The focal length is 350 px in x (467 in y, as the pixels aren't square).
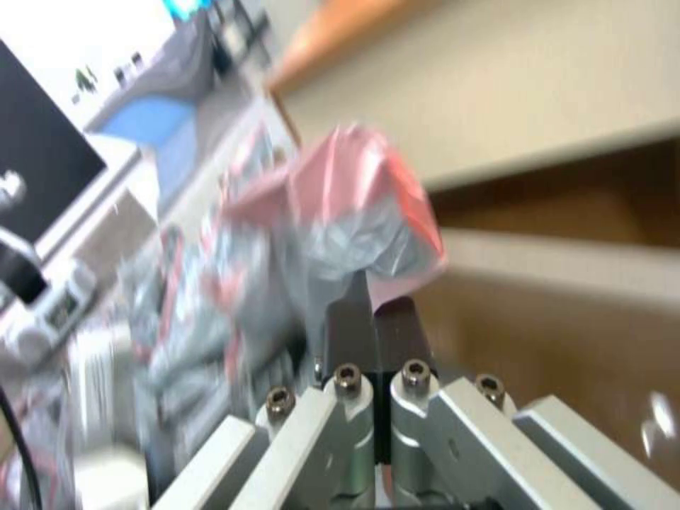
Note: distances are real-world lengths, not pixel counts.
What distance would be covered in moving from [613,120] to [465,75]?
13.3 cm

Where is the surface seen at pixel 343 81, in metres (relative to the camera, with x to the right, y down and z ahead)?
(0.004, -0.145, 0.381)

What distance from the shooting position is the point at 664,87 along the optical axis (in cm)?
27.5

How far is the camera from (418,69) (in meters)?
0.341

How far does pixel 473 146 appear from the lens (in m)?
0.370

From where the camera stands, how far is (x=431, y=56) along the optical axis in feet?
1.079

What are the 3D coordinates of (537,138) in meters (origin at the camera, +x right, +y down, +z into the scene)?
(0.196, -0.088, 0.339)

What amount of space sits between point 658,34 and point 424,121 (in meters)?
0.189

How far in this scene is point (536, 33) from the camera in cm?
28.4

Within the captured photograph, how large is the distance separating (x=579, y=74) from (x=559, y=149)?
0.060 meters

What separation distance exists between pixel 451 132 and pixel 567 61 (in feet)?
0.368

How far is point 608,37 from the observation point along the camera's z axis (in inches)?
10.53

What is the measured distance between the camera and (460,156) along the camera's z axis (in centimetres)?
38.5

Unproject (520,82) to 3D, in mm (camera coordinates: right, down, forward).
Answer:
(165, -120, 313)

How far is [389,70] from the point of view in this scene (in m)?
0.354

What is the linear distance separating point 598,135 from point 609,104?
24 millimetres

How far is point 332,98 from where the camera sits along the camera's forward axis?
400 millimetres

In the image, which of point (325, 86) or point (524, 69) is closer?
point (524, 69)

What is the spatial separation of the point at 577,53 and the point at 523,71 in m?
0.041
